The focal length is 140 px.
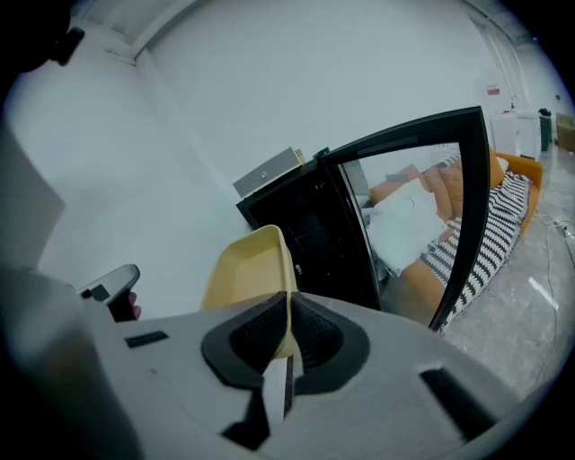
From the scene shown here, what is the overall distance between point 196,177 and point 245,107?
1.711ft

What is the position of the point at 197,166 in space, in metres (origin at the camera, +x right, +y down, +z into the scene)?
(-0.576, -0.386, 0.721)

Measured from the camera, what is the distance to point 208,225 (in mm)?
758

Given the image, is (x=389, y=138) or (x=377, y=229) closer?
(x=389, y=138)

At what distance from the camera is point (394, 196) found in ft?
1.773

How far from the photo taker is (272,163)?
0.411 metres

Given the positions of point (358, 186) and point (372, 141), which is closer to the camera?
point (372, 141)

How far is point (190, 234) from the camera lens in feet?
2.022

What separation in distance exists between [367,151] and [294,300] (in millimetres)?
302

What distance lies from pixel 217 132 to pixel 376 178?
0.848m

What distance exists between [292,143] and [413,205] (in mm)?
684

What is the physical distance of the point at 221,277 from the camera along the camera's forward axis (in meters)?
0.178

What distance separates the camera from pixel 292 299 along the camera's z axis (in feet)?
0.312

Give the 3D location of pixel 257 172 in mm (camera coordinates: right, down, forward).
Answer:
(-103, -182, 427)

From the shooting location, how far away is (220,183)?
2.505 ft

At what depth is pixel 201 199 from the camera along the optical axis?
77.4 cm

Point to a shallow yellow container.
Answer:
[243, 269]

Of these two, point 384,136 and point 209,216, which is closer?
point 384,136

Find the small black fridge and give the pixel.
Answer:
[305,229]
